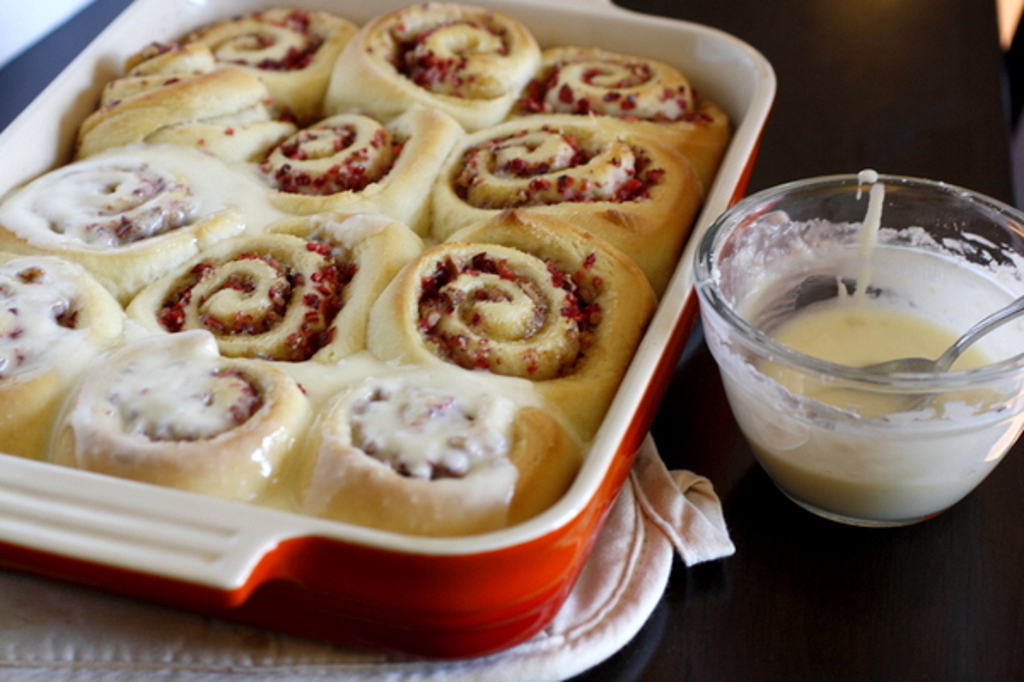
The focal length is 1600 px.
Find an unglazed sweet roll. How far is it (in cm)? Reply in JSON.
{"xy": [285, 287], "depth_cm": 44.7}
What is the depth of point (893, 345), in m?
0.435
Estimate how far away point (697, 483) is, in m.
0.432
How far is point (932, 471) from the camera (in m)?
0.399
